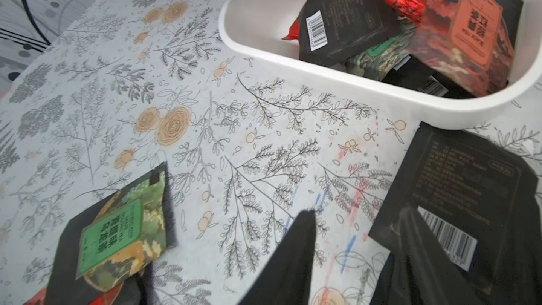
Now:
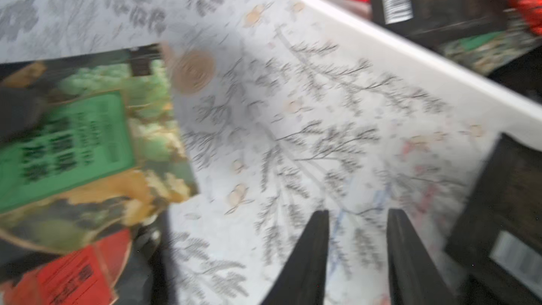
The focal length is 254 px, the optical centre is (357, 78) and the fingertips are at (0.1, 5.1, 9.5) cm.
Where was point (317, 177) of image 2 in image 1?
[268, 192]
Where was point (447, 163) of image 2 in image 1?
[376, 159]
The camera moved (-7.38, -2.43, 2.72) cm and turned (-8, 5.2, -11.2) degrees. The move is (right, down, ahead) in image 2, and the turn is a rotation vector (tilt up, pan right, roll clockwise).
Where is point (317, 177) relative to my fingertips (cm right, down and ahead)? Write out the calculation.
Same point in image 1: (268, 192)
Lens distortion: small
Without the rotation = (268, 192) rotated by (8, -5.2, 11.2) degrees = (229, 134)
Parallax in x = 229 − 317 = -88 px
Pixels from centre = 229 − 357 = -128 px
Depth = (focal length × move right − pixels from centre × move ahead) ÷ parallax = (254 × (-7.38) − (-128) × 2.72) ÷ (-88) = (-1874.52 − (-348.16)) ÷ (-88) = -1526.36 ÷ (-88) = 17.3 cm
Right of the camera ≈ -2.7 cm
Down from the camera ≈ 6.2 cm
Offset = (right, down, depth) − fingertips = (-2.7, 6.2, 17.3) − (0.1, 5.1, 9.5) = (-2.8, 1.1, 7.8) cm
Between the fingers? no
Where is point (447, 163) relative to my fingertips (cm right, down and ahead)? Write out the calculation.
Same point in image 1: (376, 159)
Lens distortion: small
Without the rotation = (376, 159) rotated by (8, -5.2, 11.2) degrees = (341, 121)
Parallax in x = 341 − 447 = -106 px
Pixels from centre = 341 − 357 = -16 px
Depth = (focal length × move right − pixels from centre × move ahead) ÷ parallax = (254 × (-7.38) − (-16) × 2.72) ÷ (-106) = (-1874.52 − (-43.52)) ÷ (-106) = -1831 ÷ (-106) = 17.3 cm
Right of the camera ≈ 6.1 cm
Down from the camera ≈ 5.4 cm
Offset = (right, down, depth) − fingertips = (6.1, 5.4, 17.3) − (0.1, 5.1, 9.5) = (6.0, 0.3, 7.8) cm
Between the fingers? no
